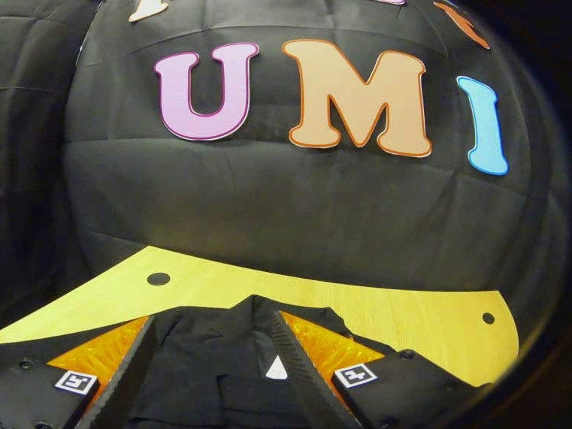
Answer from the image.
Let me check the distance from the surface at column 245, row 174 to the surface at column 185, row 49.
(1) 0.445 m
(2) 2.983 m
(3) 1.582 m
(4) 0.839 m
=> 1
Let me check the distance from the surface at column 15, row 291 to the surface at column 241, row 203.
(1) 0.404 m
(2) 0.862 m
(3) 1.843 m
(4) 3.937 m
=> 2
Let me check the distance from the surface at column 355, row 146 to the surface at column 385, row 117.
(1) 0.082 m
(2) 0.166 m
(3) 0.116 m
=> 3
